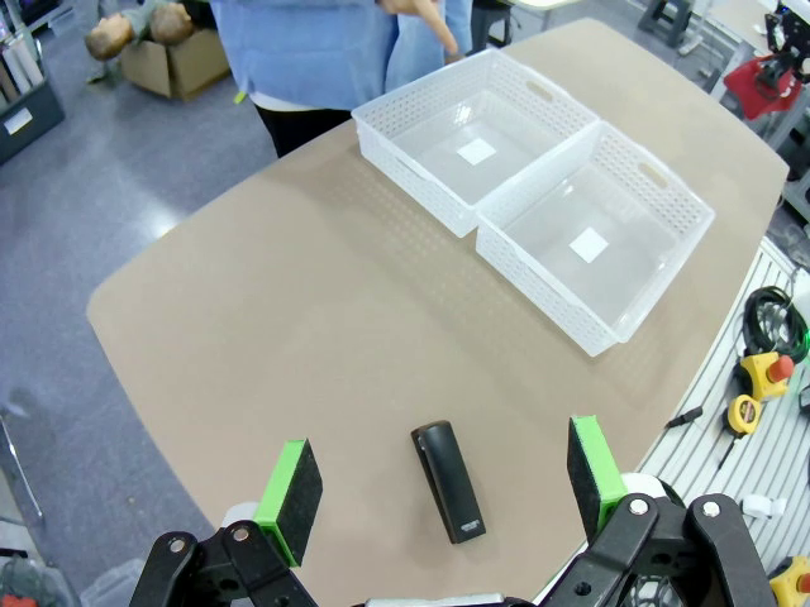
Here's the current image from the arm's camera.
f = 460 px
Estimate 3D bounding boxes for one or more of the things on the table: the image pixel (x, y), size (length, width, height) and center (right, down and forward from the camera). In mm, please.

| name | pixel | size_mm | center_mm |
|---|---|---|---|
| white plastic basket | [596, 230] | [366, 225, 73] | [275, -118, 555] |

